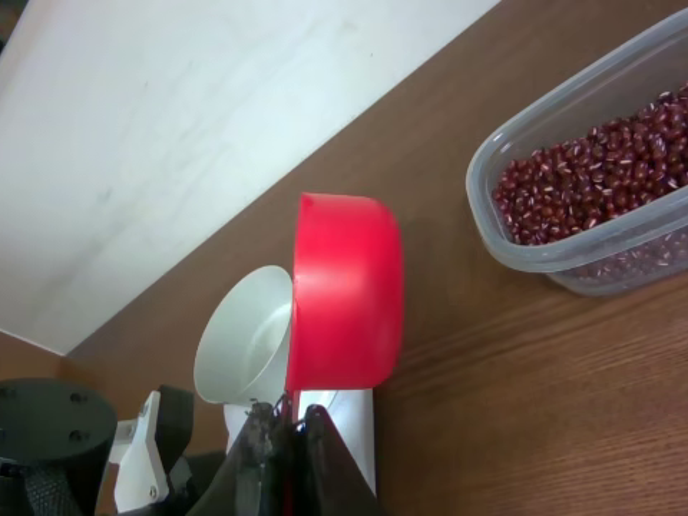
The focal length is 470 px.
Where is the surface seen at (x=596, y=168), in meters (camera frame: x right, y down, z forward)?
(0.139, -0.050, 0.271)

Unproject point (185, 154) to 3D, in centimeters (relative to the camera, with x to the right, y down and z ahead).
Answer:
(-23.6, -15.5, 67.0)

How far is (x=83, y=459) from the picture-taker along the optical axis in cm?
15.6

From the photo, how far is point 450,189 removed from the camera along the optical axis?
1.401 feet

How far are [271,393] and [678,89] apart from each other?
1.024ft

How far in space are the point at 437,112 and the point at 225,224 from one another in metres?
0.403

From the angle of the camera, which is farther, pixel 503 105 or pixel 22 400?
pixel 503 105

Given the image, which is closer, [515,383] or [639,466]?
[639,466]

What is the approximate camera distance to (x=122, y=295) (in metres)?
0.895

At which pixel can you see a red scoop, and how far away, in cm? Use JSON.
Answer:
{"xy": [343, 293], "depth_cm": 9.9}

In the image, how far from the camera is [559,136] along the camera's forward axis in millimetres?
299

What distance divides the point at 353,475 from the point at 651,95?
0.304 meters

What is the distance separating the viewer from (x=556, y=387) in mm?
273

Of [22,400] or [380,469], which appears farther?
[380,469]

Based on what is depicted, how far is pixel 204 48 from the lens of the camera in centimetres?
56.5

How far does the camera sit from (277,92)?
2.002 feet

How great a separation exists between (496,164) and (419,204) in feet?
0.478

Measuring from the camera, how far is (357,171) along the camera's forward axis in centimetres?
55.9
